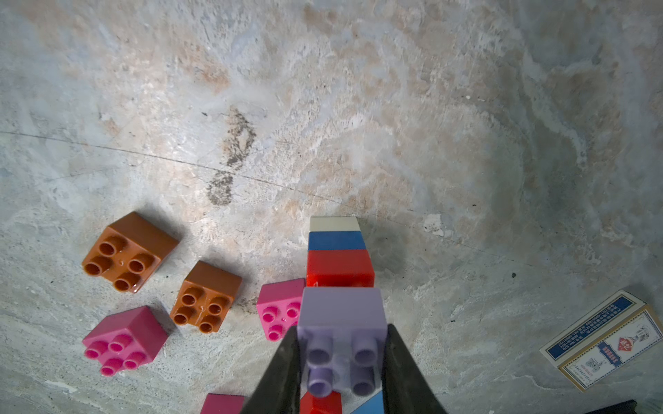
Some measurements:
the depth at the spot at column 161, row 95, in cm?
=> It's roughly 12.3 cm from the lens.
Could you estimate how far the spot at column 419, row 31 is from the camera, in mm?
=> The camera is 123 mm from the spot at column 419, row 31.
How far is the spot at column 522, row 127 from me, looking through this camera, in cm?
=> Estimated at 14.7 cm.
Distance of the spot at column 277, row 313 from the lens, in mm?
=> It's 157 mm away.
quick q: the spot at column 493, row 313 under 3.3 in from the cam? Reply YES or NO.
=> NO
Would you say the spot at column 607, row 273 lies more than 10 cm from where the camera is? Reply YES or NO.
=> YES
